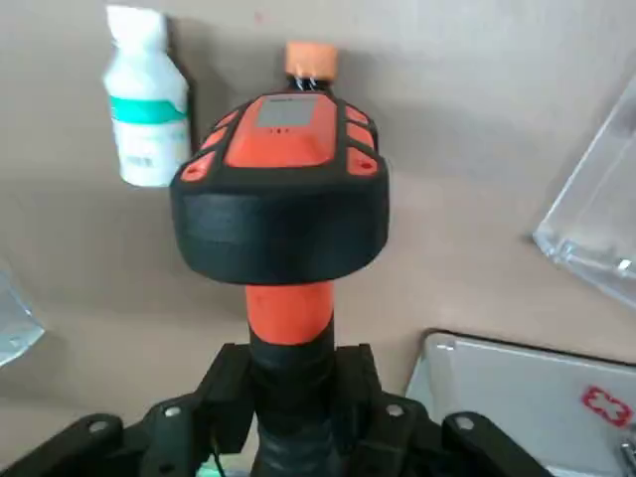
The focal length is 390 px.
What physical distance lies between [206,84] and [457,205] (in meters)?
0.19

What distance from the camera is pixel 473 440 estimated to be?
8.8 centimetres

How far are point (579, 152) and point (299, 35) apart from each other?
0.19 m

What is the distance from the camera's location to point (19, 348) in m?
0.37

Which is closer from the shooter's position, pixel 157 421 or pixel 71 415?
pixel 157 421

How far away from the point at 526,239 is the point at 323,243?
243 millimetres

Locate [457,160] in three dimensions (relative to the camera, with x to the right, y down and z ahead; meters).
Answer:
(0.091, -0.055, 0.256)

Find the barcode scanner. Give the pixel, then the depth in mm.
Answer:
[280, 194], 81 mm

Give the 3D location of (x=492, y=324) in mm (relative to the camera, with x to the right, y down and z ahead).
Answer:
(142, 68, 317)

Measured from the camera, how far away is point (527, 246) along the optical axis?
28.0 centimetres

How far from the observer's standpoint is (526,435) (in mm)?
245

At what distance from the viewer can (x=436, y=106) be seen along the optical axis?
0.24m

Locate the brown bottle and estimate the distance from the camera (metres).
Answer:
(310, 60), 0.207 metres

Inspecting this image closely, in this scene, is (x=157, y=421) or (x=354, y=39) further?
(x=354, y=39)

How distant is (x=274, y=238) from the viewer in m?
0.08

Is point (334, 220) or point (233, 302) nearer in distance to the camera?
point (334, 220)

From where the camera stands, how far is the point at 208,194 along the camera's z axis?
0.08m

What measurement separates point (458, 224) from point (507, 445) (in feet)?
0.68

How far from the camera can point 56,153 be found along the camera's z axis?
28.8 centimetres

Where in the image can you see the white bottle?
[145,100]
